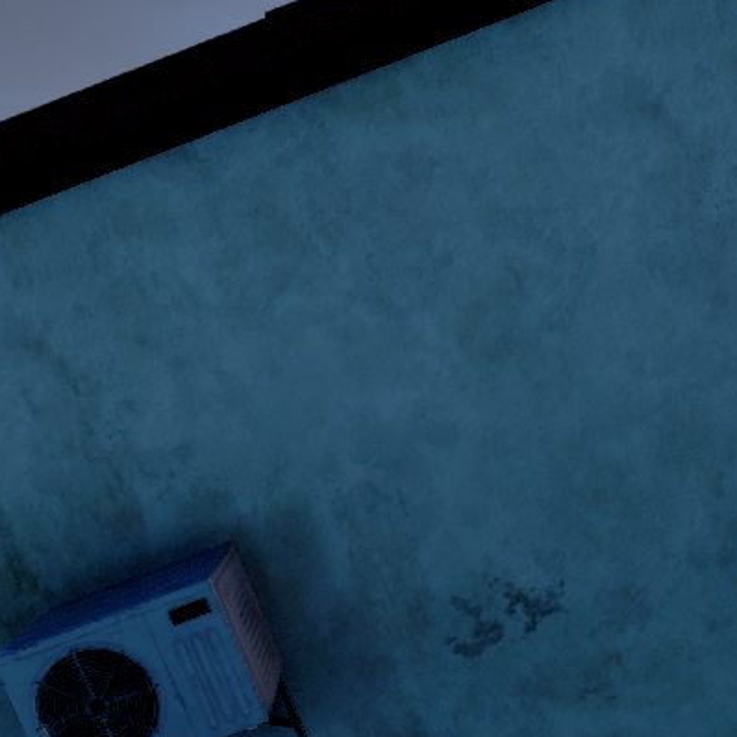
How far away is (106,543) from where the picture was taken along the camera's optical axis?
2.34m

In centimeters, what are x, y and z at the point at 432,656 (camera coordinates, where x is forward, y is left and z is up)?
(237, -26, -118)

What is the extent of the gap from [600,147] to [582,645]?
6.47ft

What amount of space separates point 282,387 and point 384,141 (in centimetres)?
100

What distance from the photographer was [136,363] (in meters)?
2.30

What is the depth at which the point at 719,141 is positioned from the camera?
2270 millimetres

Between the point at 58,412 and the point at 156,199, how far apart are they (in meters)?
0.90

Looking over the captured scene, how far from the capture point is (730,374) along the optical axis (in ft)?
7.59

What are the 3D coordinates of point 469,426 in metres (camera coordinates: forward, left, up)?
(2.32, -0.40, -0.23)

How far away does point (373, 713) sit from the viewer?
93.6 inches

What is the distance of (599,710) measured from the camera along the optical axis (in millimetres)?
2382

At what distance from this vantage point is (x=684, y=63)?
2256 mm

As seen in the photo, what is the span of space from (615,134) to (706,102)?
0.36m

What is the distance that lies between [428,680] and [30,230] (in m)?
2.36

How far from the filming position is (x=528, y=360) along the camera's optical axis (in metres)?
2.31

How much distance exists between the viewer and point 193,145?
7.42 feet

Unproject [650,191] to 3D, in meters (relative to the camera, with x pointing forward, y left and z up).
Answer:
(2.28, -1.07, 0.67)

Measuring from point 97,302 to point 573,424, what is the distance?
6.24 feet
